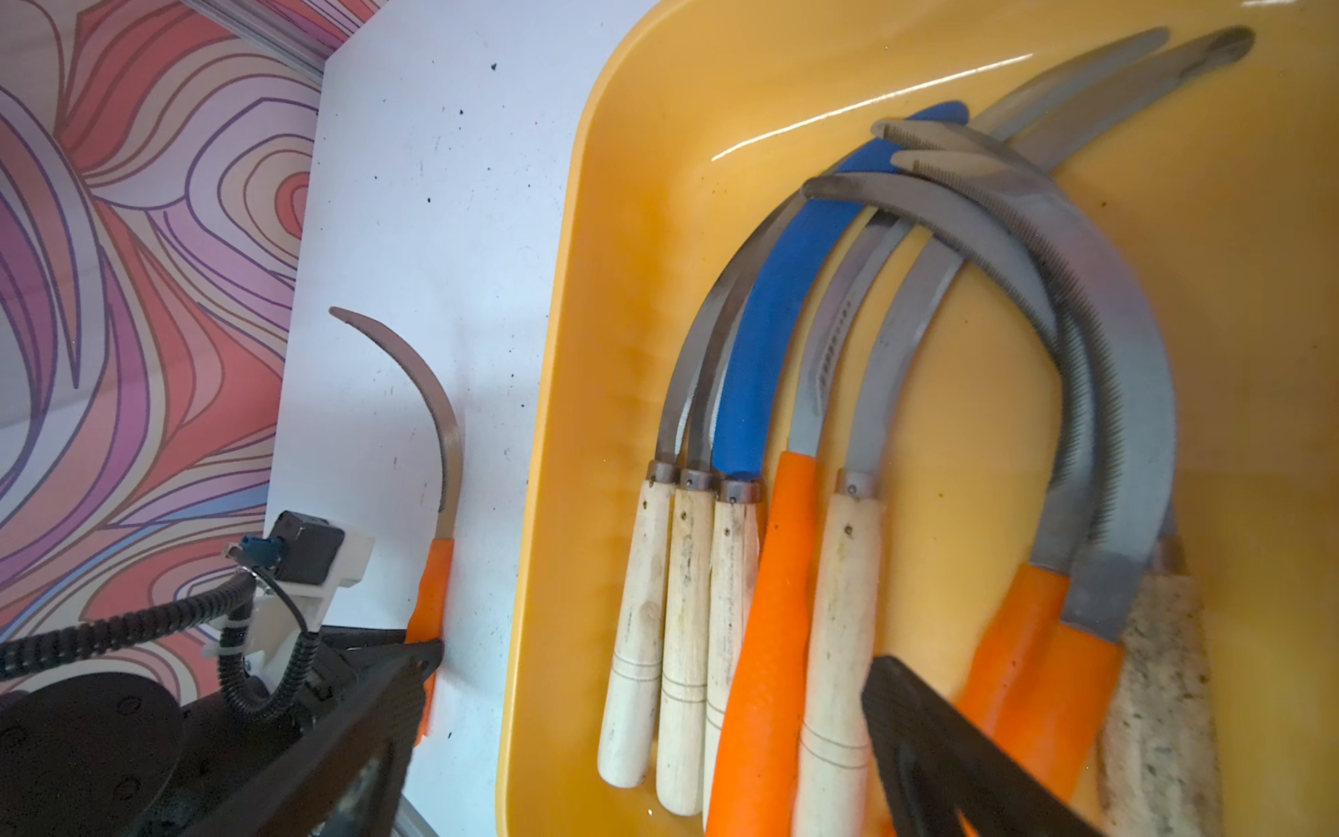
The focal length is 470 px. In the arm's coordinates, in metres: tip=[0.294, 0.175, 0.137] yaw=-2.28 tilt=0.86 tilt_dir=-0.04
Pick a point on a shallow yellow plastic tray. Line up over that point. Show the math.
Shallow yellow plastic tray: pixel (741, 91)
Where the gripper would land: (806, 605)
Gap right in the image ≈ -0.016 m
Gap up in the image ≈ 0.205 m
Image right, in the arm's axes = (cos(yaw), sin(yaw)) = (cos(-2.28), sin(-2.28)) = (-0.651, -0.759)
Image up, in the arm's axes = (-sin(yaw), cos(yaw)) = (0.759, -0.651)
Move = gap right × image right + gap up × image up = -0.016 × (-0.651, -0.759) + 0.205 × (0.759, -0.651) = (0.166, -0.121) m
Target = tip + move = (0.294, 0.175) + (0.166, -0.121) = (0.460, 0.054) m
Distance to move = √(0.166² + (-0.121)²) = 0.205 m
Already lined up (within 0.02 m)? 0.205 ≥ 0.02, so no
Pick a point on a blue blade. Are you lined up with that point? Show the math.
Blue blade: pixel (811, 236)
Where the gripper would land: (806, 605)
Gap right in the image ≈ 0.007 m
Gap up in the image ≈ 0.143 m
Image right, in the arm's axes = (cos(yaw), sin(yaw)) = (cos(-2.28), sin(-2.28)) = (-0.651, -0.759)
Image up, in the arm's axes = (-sin(yaw), cos(yaw)) = (0.759, -0.651)
Move = gap right × image right + gap up × image up = 0.007 × (-0.651, -0.759) + 0.143 × (0.759, -0.651) = (0.104, -0.098) m
Target = tip + move = (0.294, 0.175) + (0.104, -0.098) = (0.398, 0.077) m
Distance to move = √(0.104² + (-0.098)²) = 0.143 m
Lined up (within 0.02 m)? 0.143 ≥ 0.02, so no
